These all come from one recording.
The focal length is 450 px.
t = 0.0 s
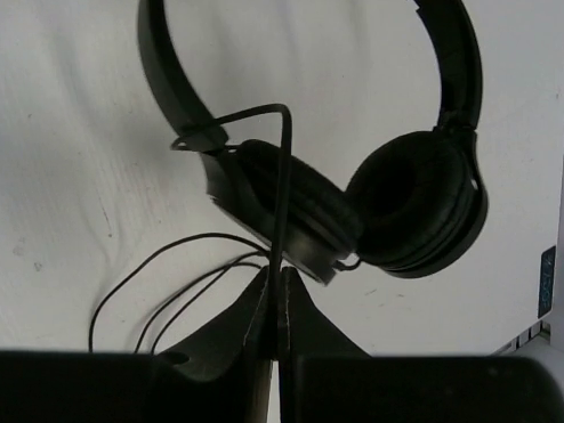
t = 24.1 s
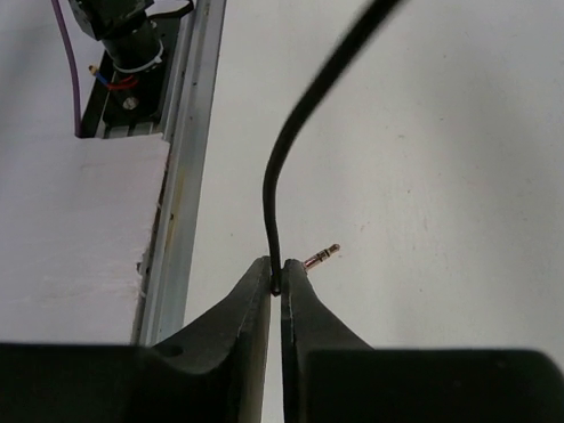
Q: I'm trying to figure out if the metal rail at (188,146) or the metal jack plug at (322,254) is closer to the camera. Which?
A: The metal jack plug
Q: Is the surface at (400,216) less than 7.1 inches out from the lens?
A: No
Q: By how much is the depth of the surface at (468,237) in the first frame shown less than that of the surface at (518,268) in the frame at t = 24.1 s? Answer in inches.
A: 6.1 inches
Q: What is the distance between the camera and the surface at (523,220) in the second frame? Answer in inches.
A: 14.5 inches
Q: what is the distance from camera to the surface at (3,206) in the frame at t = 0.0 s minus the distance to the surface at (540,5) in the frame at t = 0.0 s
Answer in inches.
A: -7.5 inches
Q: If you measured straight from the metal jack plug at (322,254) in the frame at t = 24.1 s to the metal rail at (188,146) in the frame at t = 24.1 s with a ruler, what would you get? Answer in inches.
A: 8.4 inches
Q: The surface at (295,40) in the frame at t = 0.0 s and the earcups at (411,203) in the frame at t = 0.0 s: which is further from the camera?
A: The surface at (295,40) in the frame at t = 0.0 s
